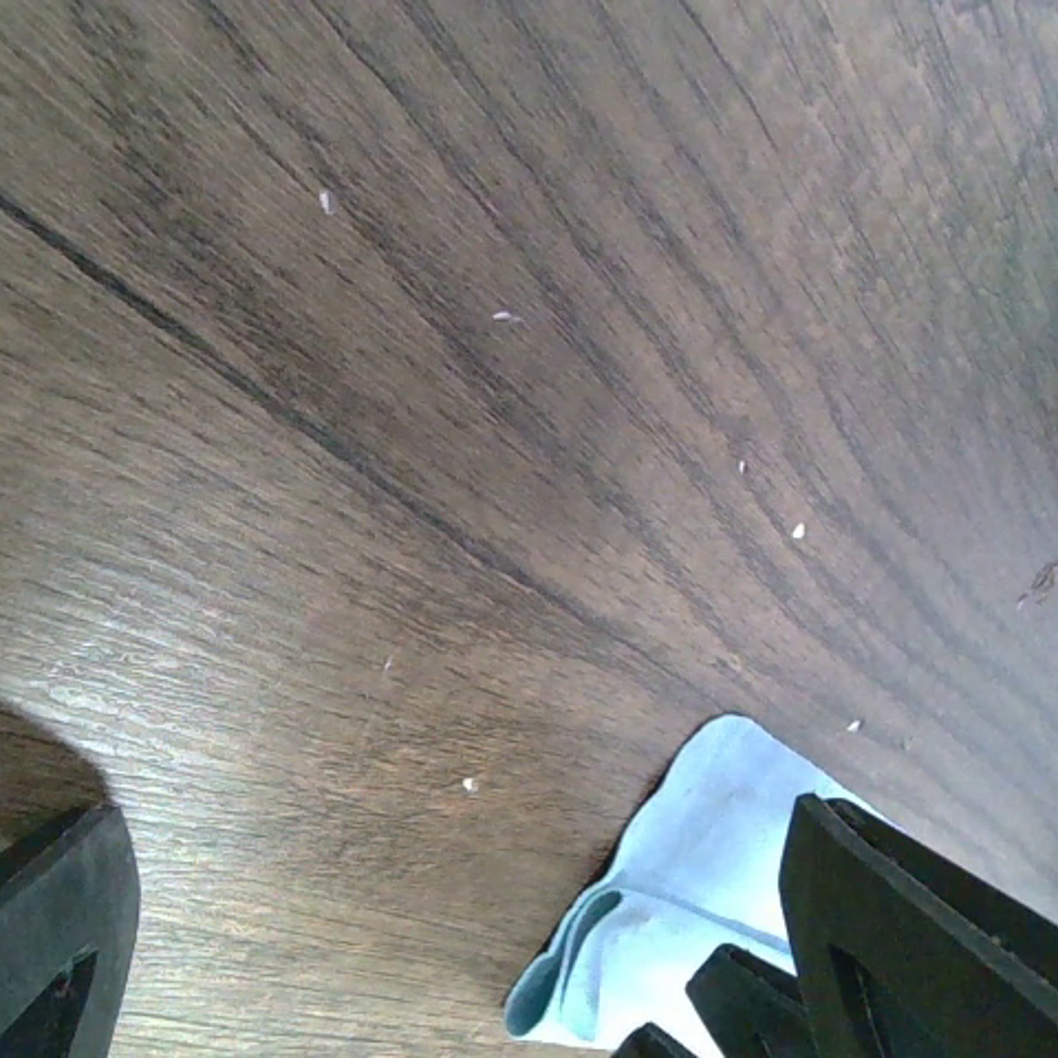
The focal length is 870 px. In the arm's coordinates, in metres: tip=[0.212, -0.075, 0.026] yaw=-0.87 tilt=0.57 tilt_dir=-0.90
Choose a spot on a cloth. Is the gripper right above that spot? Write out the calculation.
Cloth: pixel (688, 887)
Spot straight below the gripper: (365, 740)
Error right in the image ~ 0.071 m
Error up in the image ~ -0.070 m
Image right, in the arm's axes = (cos(yaw), sin(yaw)) = (cos(-0.87), sin(-0.87)) = (0.645, -0.764)
Image up, in the arm's axes = (-sin(yaw), cos(yaw)) = (0.764, 0.645)
Move = error right * image right + error up * image up = 0.071 * (0.645, -0.764) + (-0.070) * (0.764, 0.645) = (-0.008, -0.099) m
Goal = tip + move = (0.212, -0.075) + (-0.008, -0.099) = (0.204, -0.174) m
Length of the move = sqrt((-0.008)**2 + (-0.099)**2) = 0.099 m
Lined up (within 0.02 m)? 0.099 >= 0.02, so no
